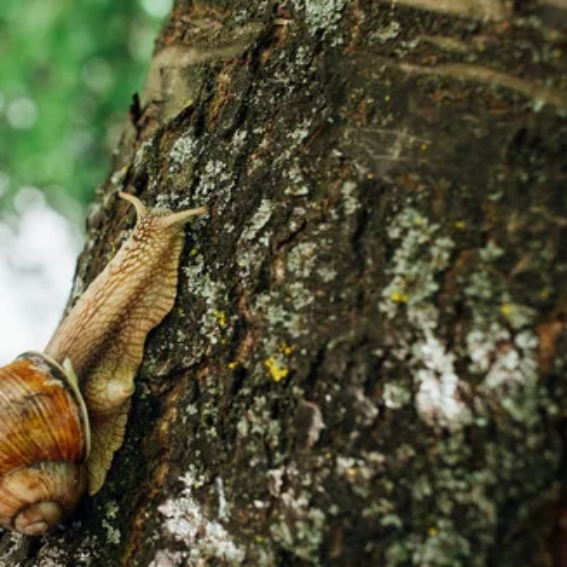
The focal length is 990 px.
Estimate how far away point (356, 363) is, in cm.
18.0
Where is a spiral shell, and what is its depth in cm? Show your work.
Pixel: (19, 446)
Edge pixels: (4, 526), (37, 352)
Size in pixels = √((37 - 4)² + (526 - 352)²) = 177 px
Actual size ≈ 3.8 cm
Depth = focal length · actual size / size in pixels = 990 · 3.8 / 177 = 21.3 cm
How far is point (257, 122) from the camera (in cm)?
20.8
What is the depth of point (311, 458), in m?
0.18
